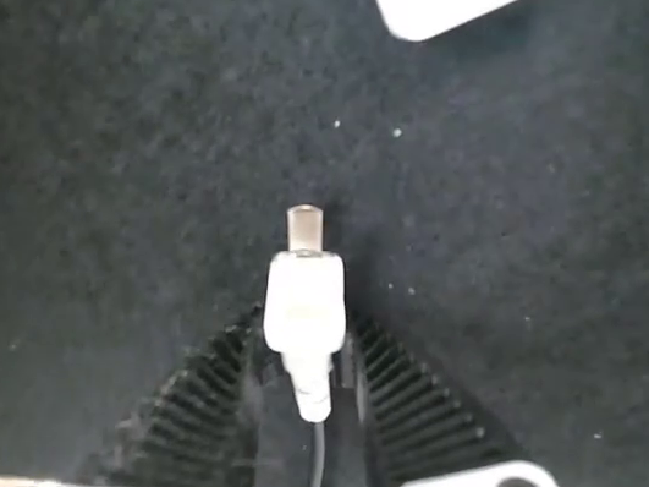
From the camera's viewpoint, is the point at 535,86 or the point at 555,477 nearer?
the point at 535,86

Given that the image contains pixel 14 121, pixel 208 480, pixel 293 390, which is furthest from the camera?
pixel 293 390

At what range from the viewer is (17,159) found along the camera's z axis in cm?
10.6

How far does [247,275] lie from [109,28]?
0.167 feet

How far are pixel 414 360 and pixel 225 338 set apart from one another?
0.125 ft

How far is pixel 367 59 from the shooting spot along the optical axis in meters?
0.094

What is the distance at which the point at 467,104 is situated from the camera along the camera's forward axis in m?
0.096

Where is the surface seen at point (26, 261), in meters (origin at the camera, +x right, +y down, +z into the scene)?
(-0.061, 0.004, 0.116)

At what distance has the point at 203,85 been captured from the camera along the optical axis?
98 mm

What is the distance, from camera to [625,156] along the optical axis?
0.099 meters

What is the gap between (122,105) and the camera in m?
0.100

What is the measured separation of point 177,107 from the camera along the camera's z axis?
10.0 centimetres

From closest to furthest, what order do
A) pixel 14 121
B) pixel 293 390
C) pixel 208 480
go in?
pixel 208 480 → pixel 14 121 → pixel 293 390

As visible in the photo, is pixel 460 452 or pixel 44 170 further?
pixel 44 170

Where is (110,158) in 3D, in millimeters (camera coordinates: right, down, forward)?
(-40, -16, 105)

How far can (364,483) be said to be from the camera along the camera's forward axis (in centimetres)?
13.9

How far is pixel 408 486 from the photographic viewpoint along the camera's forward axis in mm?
77

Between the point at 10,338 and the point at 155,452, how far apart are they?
58 mm

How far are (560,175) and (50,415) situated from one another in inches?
4.91

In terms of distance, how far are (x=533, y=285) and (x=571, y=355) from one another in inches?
0.79

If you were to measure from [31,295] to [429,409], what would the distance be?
0.085 meters

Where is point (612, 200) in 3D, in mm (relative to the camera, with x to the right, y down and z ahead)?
(54, -8, 102)

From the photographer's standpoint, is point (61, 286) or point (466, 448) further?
point (61, 286)
